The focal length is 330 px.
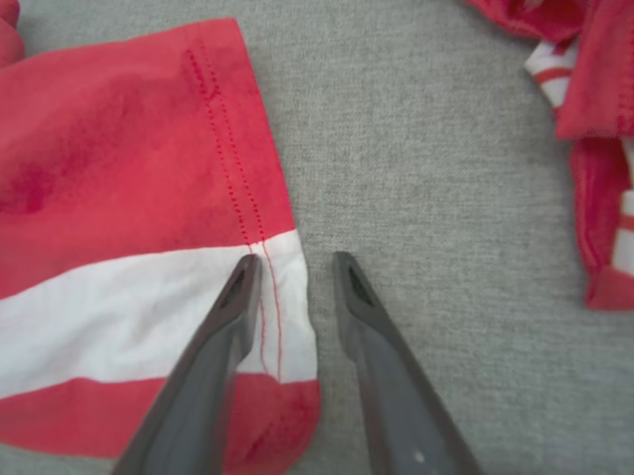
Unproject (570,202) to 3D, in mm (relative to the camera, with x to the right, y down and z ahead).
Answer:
(66, -9, 91)

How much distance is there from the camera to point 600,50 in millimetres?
76

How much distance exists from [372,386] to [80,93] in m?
0.120

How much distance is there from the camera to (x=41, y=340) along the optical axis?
0.096 m

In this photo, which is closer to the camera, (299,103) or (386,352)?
(386,352)

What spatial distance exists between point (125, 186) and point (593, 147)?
13.4cm

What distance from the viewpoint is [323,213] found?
102mm

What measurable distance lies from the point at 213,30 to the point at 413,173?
8.4cm

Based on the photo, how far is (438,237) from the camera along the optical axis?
95 mm

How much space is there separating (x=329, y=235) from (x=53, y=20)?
0.640 ft

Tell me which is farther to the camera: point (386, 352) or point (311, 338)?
point (311, 338)

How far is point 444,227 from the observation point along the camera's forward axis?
9.5cm

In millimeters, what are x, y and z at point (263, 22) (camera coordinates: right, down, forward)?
(-21, -85, 126)

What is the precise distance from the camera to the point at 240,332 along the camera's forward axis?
0.078 metres

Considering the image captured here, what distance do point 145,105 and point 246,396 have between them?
3.87 inches

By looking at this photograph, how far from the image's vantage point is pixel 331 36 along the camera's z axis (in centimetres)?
11.8

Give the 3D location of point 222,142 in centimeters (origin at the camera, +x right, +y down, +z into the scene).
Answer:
(-3.2, -3.2, 10.9)

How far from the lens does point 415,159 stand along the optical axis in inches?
3.98

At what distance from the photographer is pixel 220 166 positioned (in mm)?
108
